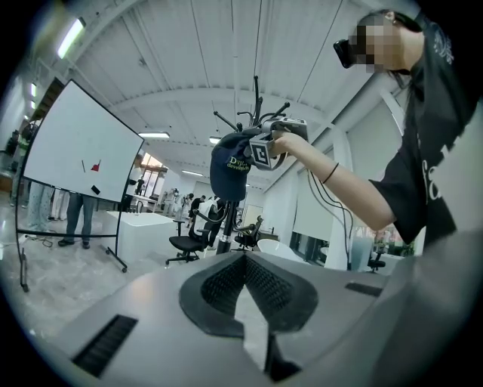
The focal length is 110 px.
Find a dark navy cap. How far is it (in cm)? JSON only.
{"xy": [230, 165], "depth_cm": 32.0}
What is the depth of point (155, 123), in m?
2.541
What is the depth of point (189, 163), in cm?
457.5
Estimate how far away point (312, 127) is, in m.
1.874
